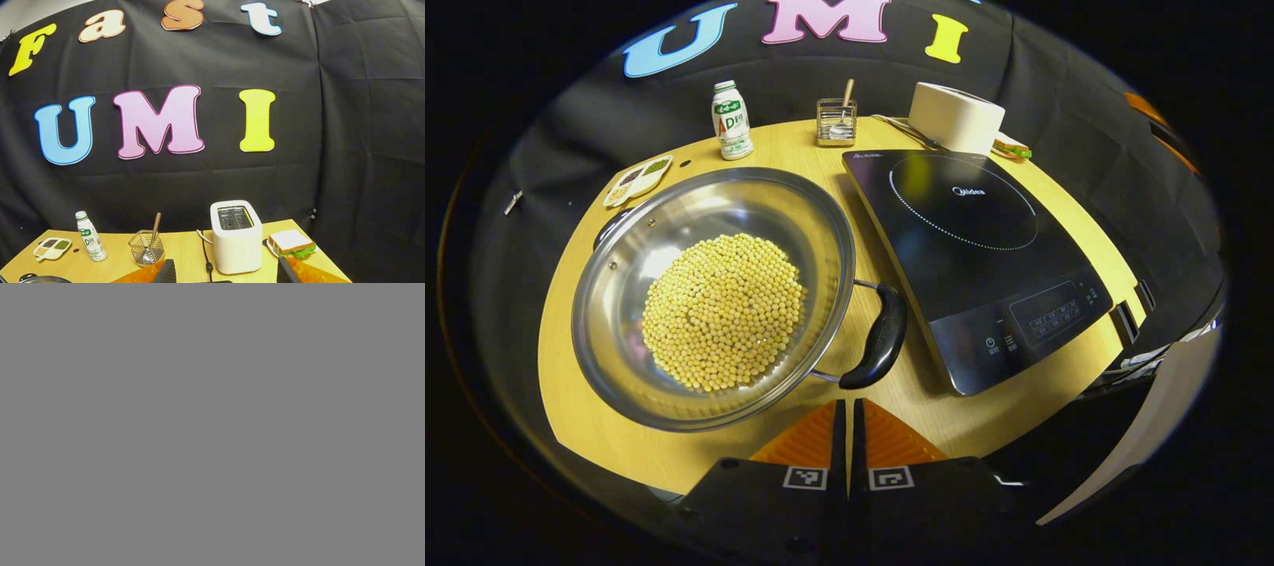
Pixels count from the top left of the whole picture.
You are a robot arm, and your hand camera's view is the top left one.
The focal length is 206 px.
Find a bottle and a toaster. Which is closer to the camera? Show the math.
Bottle: at (90, 236), depth ≈ 52.2 cm
Toaster: at (235, 236), depth ≈ 46.1 cm
Compare the depths: 46.1 < 52.2
Answer: toaster
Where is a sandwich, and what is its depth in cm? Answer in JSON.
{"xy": [292, 243], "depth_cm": 53.6}
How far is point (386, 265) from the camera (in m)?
0.60
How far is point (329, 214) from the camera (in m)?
0.94
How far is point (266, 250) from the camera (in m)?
0.60
